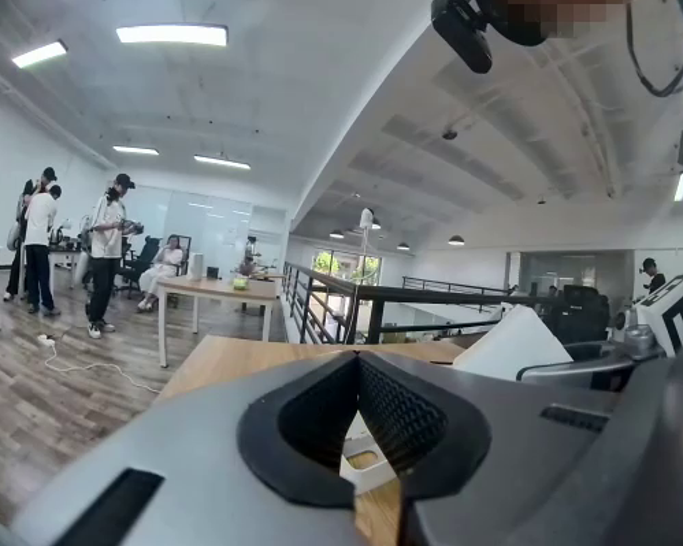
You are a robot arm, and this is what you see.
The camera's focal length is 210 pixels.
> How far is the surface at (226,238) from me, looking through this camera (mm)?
Roughly 4594 mm.
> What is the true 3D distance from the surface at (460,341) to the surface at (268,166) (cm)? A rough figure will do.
Close to 546 cm.
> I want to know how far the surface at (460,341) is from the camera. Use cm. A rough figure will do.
Approximately 108 cm.
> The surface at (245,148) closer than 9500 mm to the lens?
Yes
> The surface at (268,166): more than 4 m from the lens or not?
Yes
